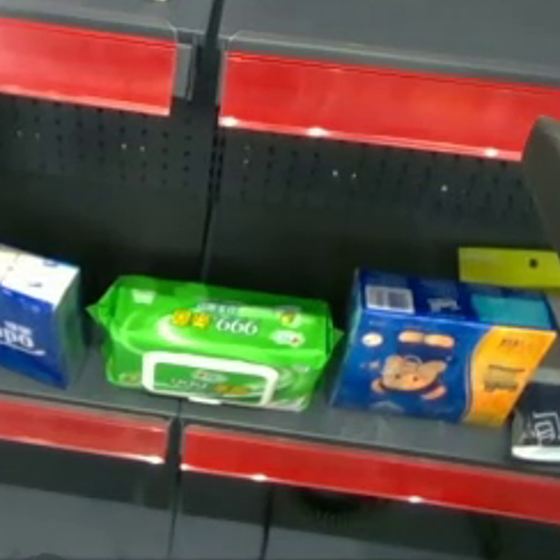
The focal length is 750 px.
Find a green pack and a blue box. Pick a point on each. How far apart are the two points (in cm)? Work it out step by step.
Green pack: pixel (214, 345), depth ≈ 60.6 cm
Blue box: pixel (448, 340), depth ≈ 60.3 cm
Gap across the image ≈ 18.9 cm
Depth gap = 60.6 - 60.3 = 0.3 cm
Straight-line distance = √(gap across the image² + depth gap²) = √(18.9² + 0.3²) = 18.9 cm
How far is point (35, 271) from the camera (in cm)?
58.9
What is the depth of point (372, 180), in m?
0.776
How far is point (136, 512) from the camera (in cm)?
92.6
